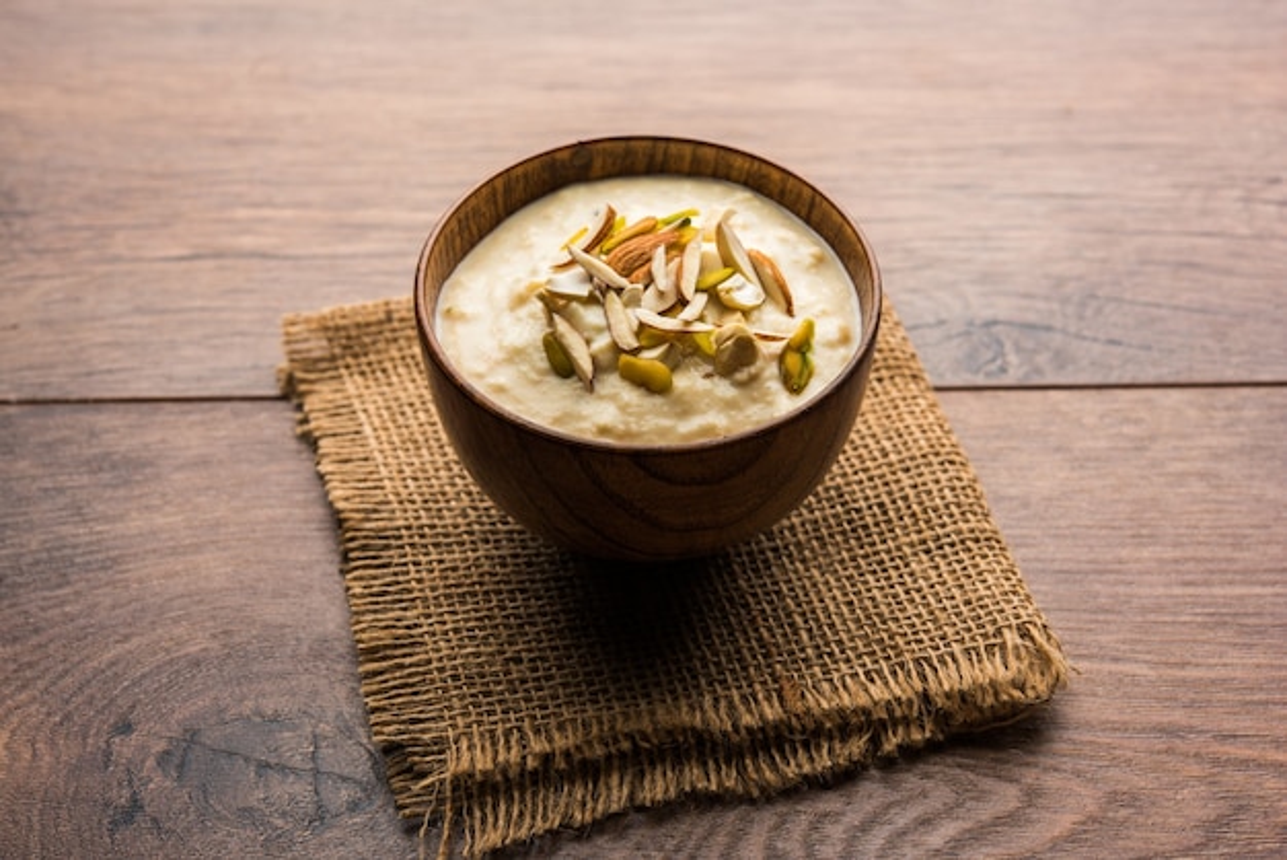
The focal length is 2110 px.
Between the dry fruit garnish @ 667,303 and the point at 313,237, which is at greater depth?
The point at 313,237
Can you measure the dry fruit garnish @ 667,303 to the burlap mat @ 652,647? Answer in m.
0.093 m
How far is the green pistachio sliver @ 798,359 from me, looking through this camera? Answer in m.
0.533 m
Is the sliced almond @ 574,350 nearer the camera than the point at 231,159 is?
Yes
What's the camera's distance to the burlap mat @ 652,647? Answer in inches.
22.2 in
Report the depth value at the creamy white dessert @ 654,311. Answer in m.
0.543 m
